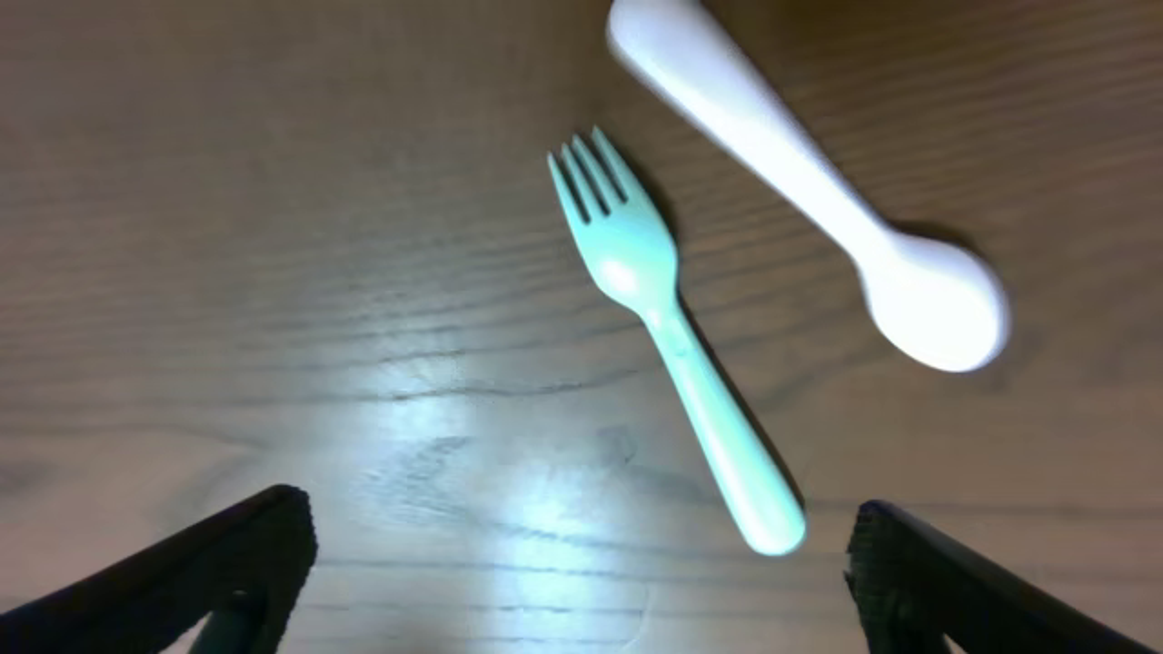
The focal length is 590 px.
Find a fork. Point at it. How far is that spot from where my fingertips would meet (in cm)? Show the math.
Where the fingertips would meet: at (575, 540), depth: about 9.5 cm
Fork: at (624, 238), depth: about 17.2 cm
Forward = object depth - fingertip depth = 17.2 - 9.5 = 7.7 cm
Right of the fingertips: about 1.4 cm
Down from the fingertips: about -6.0 cm
Distance = sqrt(forward^2 + right^2 + down^2) = sqrt(7.7^2 + 1.4^2 + (-6.0)^2) = 9.9 cm
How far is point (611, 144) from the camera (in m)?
0.176
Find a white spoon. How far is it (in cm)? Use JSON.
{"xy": [934, 297], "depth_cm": 18.2}
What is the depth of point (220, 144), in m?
0.180
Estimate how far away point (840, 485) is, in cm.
20.7
